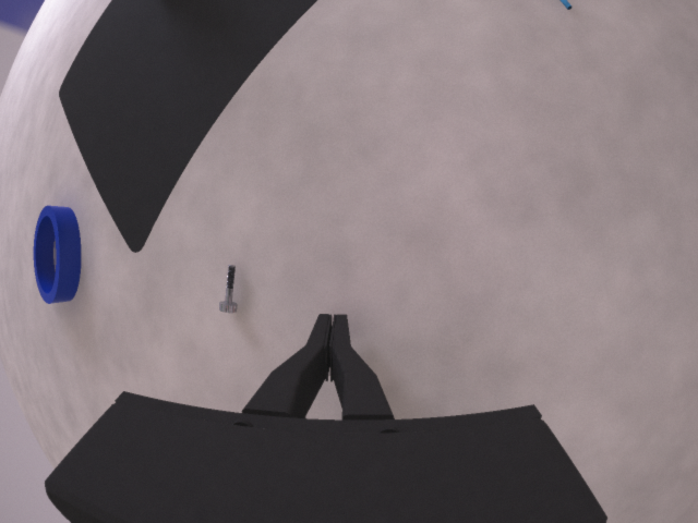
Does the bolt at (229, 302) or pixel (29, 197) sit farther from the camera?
pixel (29, 197)
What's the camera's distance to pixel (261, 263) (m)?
0.154 metres
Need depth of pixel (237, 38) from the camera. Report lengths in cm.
15.8 centimetres
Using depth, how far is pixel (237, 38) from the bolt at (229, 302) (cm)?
16.3 centimetres
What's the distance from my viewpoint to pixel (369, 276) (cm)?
13.8 centimetres
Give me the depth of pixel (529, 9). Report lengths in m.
0.108 metres
